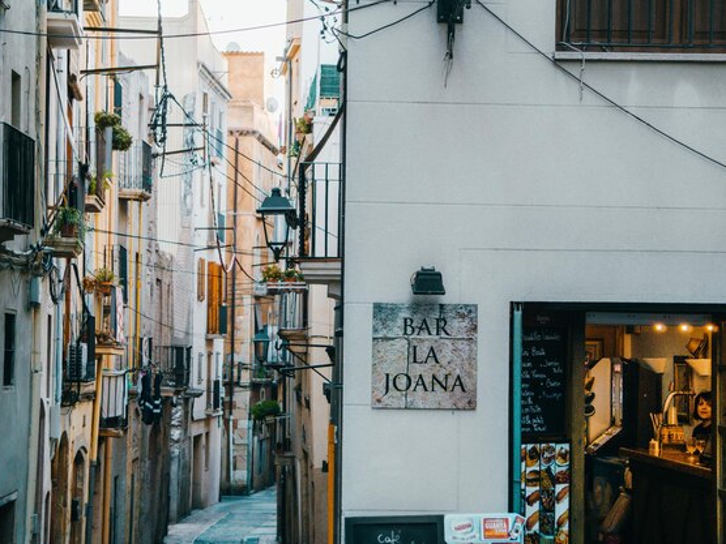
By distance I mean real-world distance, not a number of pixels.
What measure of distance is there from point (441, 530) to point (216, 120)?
1841 inches

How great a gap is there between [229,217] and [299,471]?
103 feet

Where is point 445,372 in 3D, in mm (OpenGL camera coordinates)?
(629, -762, -10666)

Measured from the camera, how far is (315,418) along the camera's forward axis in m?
28.4

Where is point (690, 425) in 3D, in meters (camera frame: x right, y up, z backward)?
(3.28, -1.55, -14.12)

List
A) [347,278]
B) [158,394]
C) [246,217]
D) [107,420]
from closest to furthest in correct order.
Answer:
1. [347,278]
2. [107,420]
3. [158,394]
4. [246,217]

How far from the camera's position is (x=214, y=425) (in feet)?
177

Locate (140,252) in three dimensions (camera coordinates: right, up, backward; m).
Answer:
(-5.90, 0.52, -37.23)

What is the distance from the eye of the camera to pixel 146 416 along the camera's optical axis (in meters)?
34.3

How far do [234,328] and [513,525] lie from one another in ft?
176

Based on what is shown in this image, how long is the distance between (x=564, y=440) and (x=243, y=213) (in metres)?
53.6

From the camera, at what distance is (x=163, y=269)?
1691 inches

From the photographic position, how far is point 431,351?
10.7 m

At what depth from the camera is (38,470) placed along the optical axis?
66.6 ft

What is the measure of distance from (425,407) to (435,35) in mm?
2855

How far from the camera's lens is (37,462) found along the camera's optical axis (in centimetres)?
2009

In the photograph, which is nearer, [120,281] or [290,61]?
[120,281]

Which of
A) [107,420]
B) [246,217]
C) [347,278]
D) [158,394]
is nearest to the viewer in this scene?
[347,278]

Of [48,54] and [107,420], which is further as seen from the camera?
[107,420]

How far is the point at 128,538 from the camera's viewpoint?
33.0 metres

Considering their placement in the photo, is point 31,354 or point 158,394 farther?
point 158,394

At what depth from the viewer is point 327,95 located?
27466 millimetres

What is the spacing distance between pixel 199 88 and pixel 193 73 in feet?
4.16
